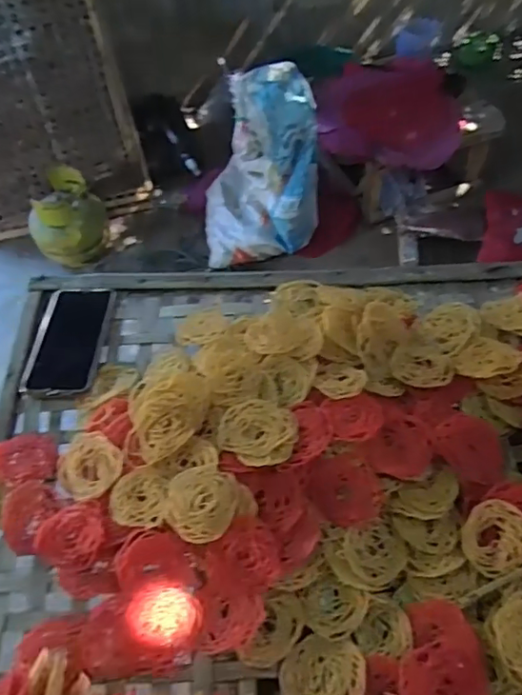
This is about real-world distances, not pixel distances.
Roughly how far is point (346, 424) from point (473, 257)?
1560 mm

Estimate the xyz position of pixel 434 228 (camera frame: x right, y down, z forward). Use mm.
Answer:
(583, -398, 1831)

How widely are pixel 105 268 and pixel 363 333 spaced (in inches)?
67.25

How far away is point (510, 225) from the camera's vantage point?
185.2 centimetres

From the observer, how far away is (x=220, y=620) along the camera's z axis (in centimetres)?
45.8

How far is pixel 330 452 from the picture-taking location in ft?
1.708

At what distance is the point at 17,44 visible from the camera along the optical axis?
74.40 inches

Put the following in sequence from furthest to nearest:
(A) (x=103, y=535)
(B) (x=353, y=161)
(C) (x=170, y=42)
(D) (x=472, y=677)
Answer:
1. (C) (x=170, y=42)
2. (B) (x=353, y=161)
3. (A) (x=103, y=535)
4. (D) (x=472, y=677)

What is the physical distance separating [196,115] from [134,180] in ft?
2.123

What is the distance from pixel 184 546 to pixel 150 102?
2234 millimetres

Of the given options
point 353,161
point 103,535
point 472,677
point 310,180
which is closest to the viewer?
point 472,677

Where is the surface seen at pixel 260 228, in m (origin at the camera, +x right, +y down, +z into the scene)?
(-0.002, -0.417, 1.921)

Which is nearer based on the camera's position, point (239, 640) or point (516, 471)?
point (239, 640)

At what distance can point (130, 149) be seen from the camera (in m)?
2.105

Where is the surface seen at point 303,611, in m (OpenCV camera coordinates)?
(0.036, 0.224, 0.463)

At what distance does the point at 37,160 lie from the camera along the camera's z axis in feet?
6.697

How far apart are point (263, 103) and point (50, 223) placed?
0.852m

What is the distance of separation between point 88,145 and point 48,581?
6.302ft

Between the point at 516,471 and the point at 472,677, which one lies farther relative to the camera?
the point at 516,471

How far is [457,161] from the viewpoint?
2.288 m

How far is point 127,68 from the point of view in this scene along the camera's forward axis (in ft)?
7.887

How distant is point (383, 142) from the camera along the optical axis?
2035mm
